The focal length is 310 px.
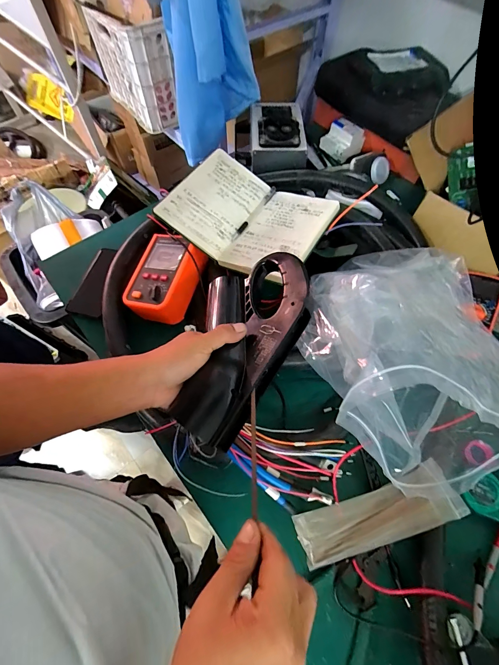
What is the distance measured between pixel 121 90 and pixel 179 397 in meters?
1.179

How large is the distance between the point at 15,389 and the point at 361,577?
1.531 feet

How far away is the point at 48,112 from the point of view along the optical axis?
2.059m

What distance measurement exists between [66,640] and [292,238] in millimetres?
530

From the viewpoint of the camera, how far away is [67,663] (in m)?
0.194

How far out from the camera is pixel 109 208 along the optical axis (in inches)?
44.82

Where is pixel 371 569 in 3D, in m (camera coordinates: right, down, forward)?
(0.164, 0.317, 0.410)

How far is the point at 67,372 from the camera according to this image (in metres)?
0.315

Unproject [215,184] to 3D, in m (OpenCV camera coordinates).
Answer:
(-0.066, -0.284, 0.587)

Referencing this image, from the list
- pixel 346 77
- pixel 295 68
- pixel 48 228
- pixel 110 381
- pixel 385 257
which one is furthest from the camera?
pixel 48 228

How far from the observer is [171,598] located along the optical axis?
0.976ft

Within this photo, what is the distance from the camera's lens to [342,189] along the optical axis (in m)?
0.666

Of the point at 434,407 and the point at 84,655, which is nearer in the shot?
the point at 84,655

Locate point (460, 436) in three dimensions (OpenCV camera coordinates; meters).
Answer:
(0.334, 0.165, 0.485)

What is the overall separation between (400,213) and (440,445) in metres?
0.466

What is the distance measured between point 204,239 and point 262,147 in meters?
0.273

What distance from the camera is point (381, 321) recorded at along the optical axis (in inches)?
18.23

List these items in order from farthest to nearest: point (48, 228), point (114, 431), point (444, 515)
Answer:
point (114, 431) → point (48, 228) → point (444, 515)

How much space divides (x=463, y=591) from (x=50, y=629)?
47.4 cm

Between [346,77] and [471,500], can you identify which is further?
[346,77]

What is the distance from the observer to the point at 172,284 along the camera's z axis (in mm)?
527

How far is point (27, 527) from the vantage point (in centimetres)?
22.7
